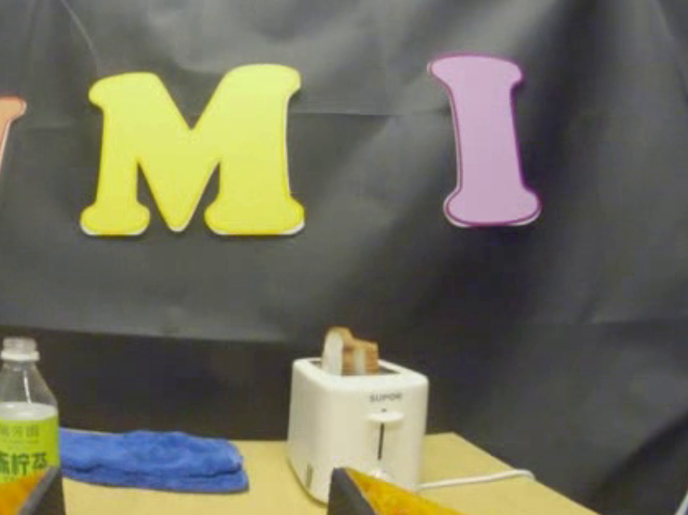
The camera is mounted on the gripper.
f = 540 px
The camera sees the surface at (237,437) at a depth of 733mm.
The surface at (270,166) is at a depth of 777mm.
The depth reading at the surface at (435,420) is 747mm.
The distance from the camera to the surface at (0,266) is 725mm.
